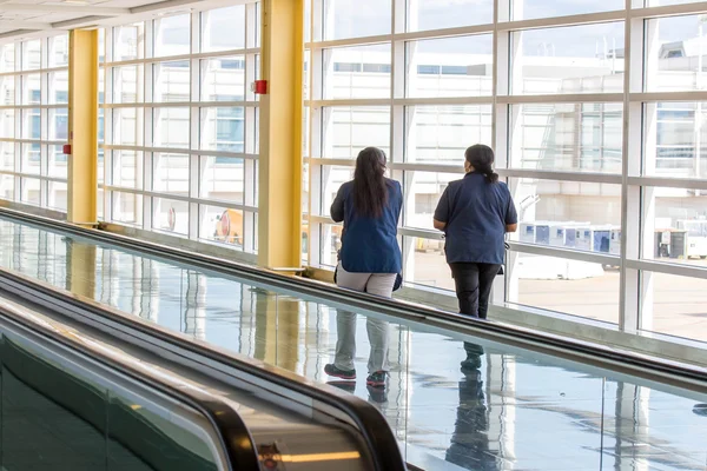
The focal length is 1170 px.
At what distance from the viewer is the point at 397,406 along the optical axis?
6.86 meters

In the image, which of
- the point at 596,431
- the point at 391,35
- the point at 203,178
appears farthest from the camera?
the point at 203,178

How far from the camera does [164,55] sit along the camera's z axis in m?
23.0

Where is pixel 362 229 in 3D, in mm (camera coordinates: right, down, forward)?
(73, -54, 9664)

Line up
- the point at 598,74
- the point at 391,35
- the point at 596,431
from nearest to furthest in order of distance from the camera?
1. the point at 596,431
2. the point at 598,74
3. the point at 391,35

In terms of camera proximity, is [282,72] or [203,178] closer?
[282,72]

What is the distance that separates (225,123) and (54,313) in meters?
12.5

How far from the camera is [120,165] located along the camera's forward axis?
84.8 ft

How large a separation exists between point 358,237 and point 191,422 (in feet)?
18.5

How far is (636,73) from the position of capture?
38.5 ft

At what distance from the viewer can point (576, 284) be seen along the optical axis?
13.4 meters

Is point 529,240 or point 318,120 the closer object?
point 529,240

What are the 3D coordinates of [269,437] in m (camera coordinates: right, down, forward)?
(-0.31, 0.76, 4.37)

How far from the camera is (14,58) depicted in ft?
105

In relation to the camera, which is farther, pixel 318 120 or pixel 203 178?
pixel 203 178

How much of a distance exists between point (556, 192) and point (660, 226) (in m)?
1.93

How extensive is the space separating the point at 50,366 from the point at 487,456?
2.32m

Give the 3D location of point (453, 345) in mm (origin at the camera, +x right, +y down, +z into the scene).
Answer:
(636, 704, 7465)

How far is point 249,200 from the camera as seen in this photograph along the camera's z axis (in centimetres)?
1980

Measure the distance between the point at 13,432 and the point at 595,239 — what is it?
814 centimetres

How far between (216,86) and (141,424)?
56.9 feet

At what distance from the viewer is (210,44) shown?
70.3 feet

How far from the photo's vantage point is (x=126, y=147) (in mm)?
24750
